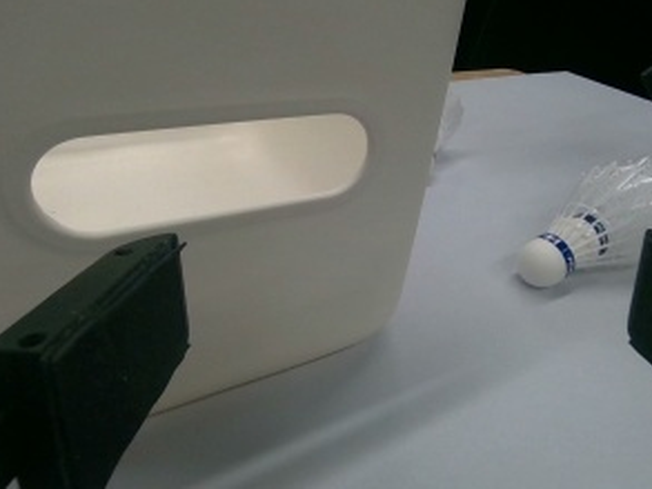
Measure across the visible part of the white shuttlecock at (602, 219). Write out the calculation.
Physical span ≈ 5.5 cm
Opposite edges: (579, 183), (631, 263)
Apparent span = √((631 − 579)² + (263 − 183)²) = 95 px
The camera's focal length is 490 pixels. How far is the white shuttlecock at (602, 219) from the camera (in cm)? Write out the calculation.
Distance from the camera = focal length × physical span ÷ apparent span = 490 × 5.5 ÷ 95 = 28.4 cm
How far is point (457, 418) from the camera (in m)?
0.185
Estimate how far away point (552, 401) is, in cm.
19.6
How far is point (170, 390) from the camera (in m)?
0.163
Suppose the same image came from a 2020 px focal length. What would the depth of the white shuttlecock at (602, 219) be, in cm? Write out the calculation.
Distance from the camera = focal length × physical span ÷ apparent span = 2020 × 5.5 ÷ 95 = 116.9 cm
